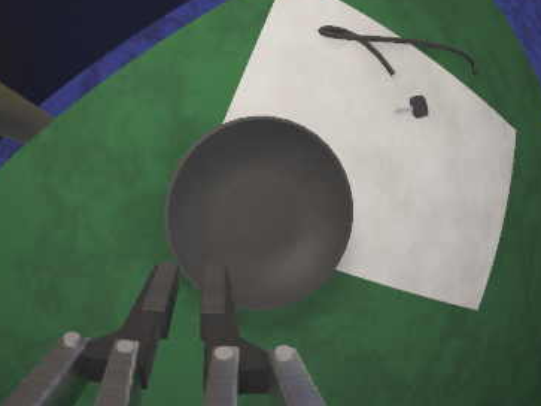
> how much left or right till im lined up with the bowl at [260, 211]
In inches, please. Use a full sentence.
The lateral shift required before the jaws line up with the bowl is 1.8 in to the right.
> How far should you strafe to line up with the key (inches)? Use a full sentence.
Measured sideways from the fingers, the position of the key is 9.0 in to the right.
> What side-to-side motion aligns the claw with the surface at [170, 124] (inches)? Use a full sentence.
The lateral offset of the surface at [170, 124] from the gripper fingertips is 1.2 in to the left.
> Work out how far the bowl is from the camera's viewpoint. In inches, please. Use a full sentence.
The range from the camera to the bowl is 10.8 in.
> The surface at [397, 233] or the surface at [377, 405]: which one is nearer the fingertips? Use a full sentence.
If you compare the surface at [397, 233] and the surface at [377, 405], the one nearest the gripper jaws is the surface at [397, 233].
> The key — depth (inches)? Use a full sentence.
The distance between the lens and the key is 12.3 in.
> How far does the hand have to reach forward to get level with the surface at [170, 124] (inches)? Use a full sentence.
The approach depth from the fingertips to the surface at [170, 124] is about 6.2 in.
